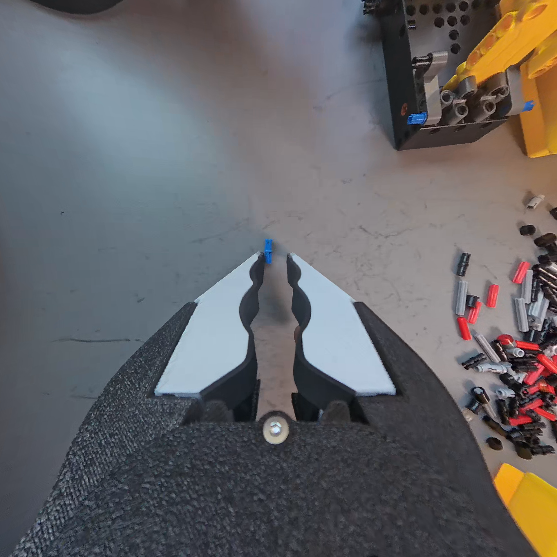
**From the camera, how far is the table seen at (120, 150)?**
Approx. 14.9 centimeters

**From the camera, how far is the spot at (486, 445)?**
Approx. 16.6 centimeters

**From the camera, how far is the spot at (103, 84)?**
Approx. 14.8 centimeters

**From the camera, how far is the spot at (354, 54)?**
Approx. 15.8 centimeters

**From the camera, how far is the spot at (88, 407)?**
Approx. 14.9 centimeters

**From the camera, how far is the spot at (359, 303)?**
Approx. 9.4 centimeters

